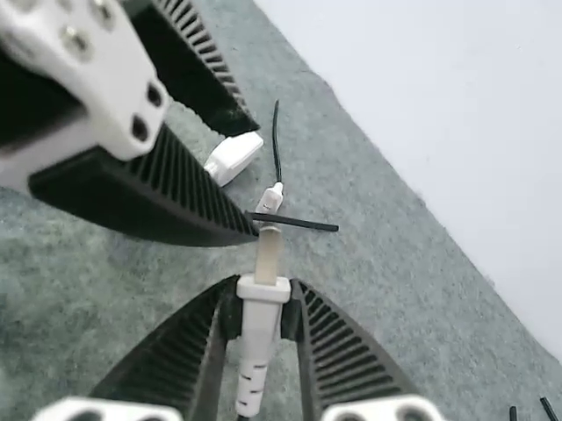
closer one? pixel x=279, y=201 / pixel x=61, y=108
pixel x=61, y=108
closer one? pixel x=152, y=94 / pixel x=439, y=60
pixel x=152, y=94
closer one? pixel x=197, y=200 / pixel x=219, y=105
pixel x=197, y=200
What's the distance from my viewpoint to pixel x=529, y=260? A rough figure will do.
about 42 centimeters
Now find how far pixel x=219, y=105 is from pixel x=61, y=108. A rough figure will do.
about 7 centimeters
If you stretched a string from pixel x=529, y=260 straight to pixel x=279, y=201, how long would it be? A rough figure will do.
about 30 centimeters
